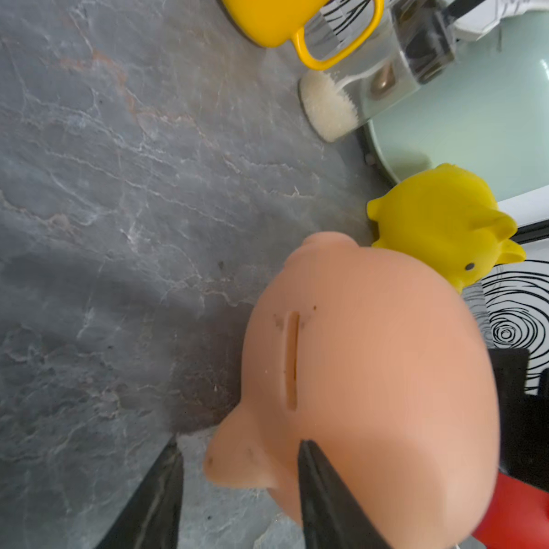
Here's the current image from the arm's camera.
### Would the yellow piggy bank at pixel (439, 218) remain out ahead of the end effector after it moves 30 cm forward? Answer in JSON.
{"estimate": false}

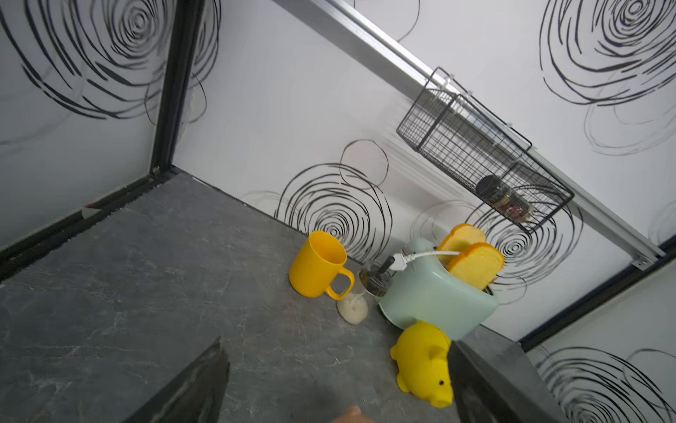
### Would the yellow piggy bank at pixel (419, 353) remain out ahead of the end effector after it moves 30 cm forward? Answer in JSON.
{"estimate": false}

